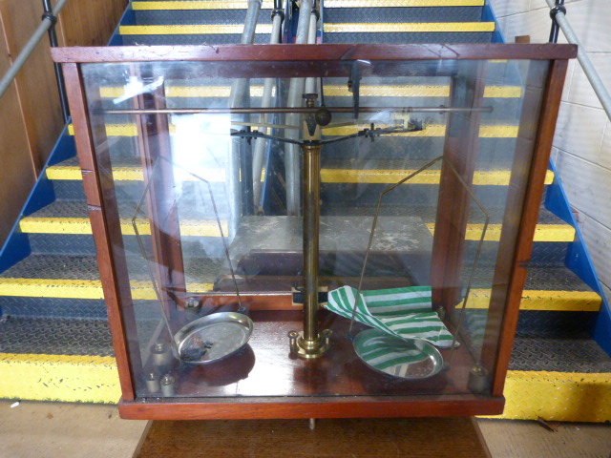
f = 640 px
Give me the direct distance from the surface at (541,144) to the glass display case at (313,220). I need it in cm. -> 20.6
How far is the mahogany frame at (311,67) away from the green and white striped cloth at (394,312)? I need it in cm. -> 29.6
Looking at this photo, what's the depth of the mahogany frame at (311,67)? I need it in cm. -> 50.2
Work out how far the brass foot at (309,344) is from the camera's viewpoint. I need it in cm. -> 62.8
Please report the distance between the lens and the round metal weighing pan at (397,355). I need it in cm. -> 62.3
In this image, which is closer: the surface at (24,360) or the green and white striped cloth at (394,312)? -> green and white striped cloth at (394,312)
Can you tell how far the glass display case at (313,220) is from the camera? I need it in cm. -> 58.6
how far is the brass foot at (309,344) from the round metal weighing pan at (397,355) in real life
I need it in cm. -> 8.6
